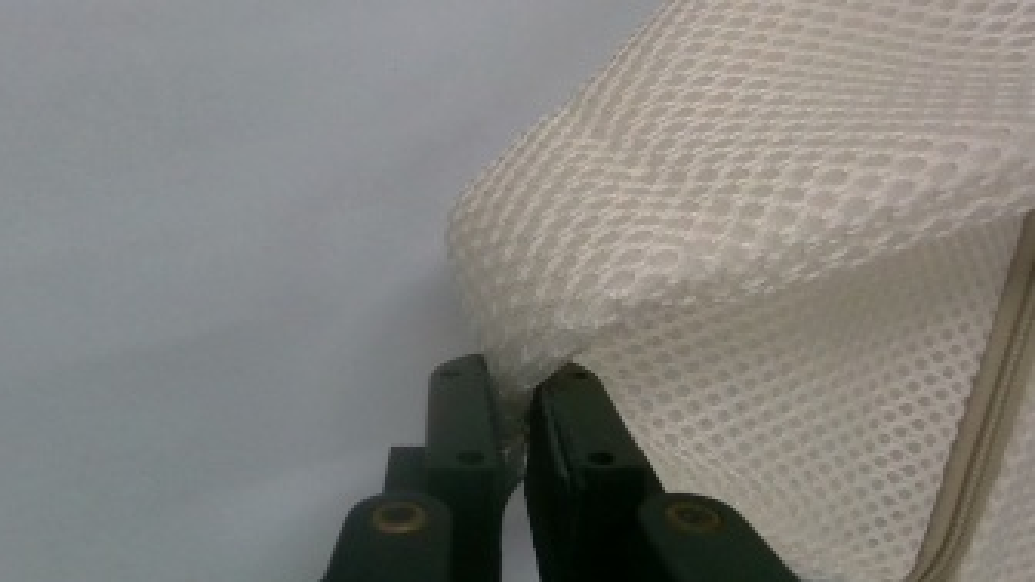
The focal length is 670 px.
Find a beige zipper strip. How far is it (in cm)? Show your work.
Pixel: (999, 383)
Edges: (974, 387), (1020, 402)
Size in pixels = sqrt((1020 - 974)^2 + (402 - 387)^2) = 48 px
Real size ≈ 1.3 cm
Distance = focal length * real size / size in pixels = 670 * 1.3 / 48 = 18.1 cm
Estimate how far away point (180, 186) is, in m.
0.144
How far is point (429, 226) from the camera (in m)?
0.158
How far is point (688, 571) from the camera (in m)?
0.062
